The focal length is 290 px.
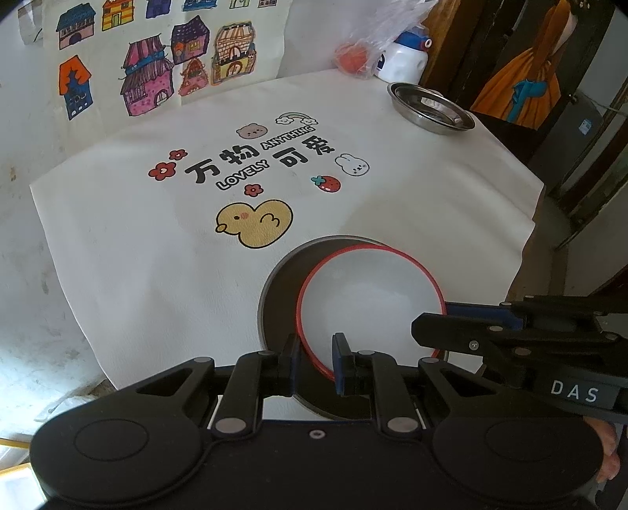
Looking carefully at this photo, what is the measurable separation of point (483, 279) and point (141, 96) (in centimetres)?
48.6

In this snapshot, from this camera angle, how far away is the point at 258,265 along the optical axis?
241 mm

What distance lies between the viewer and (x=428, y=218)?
316mm

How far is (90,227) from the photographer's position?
0.729 feet

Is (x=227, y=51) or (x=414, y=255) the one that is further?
(x=227, y=51)

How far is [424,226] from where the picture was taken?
0.31 m

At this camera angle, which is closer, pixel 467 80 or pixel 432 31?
pixel 432 31

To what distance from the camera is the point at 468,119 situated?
0.45m

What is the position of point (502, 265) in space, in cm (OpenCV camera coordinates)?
(22.4, -0.6, 30.2)

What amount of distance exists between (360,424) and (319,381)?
0.312 feet

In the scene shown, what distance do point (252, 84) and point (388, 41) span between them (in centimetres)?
26.7

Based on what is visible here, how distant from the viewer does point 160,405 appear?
62mm

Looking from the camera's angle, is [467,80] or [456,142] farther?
[467,80]

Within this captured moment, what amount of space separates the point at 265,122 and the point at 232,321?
27.8 centimetres

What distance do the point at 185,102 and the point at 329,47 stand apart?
318 mm

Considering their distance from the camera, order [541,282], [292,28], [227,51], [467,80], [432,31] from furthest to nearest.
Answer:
1. [541,282]
2. [467,80]
3. [432,31]
4. [292,28]
5. [227,51]

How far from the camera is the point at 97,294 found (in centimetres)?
19.4

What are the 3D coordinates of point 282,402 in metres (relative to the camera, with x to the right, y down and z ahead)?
(-0.023, 0.090, 0.184)

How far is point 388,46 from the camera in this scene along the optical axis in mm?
463

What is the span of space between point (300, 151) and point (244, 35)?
0.23 meters

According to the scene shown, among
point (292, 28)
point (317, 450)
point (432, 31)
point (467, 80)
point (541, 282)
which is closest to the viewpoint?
point (317, 450)

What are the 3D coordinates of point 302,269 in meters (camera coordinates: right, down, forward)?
(-0.009, -0.001, 0.184)

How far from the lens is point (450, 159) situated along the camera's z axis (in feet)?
1.32
